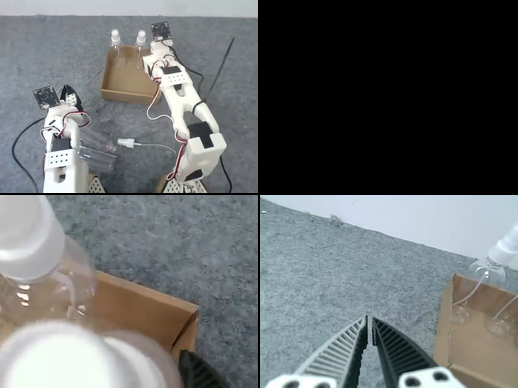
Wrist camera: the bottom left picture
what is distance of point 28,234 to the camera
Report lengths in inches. Depth: 3 inches.
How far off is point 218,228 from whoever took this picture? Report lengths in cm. It's 24 centimeters away.
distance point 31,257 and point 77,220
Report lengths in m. Around 0.15 meters, point to point.
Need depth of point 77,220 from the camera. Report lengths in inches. Roughly 9 inches from the viewpoint.
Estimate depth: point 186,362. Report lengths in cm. 12 centimeters.
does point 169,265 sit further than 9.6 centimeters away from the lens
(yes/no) yes
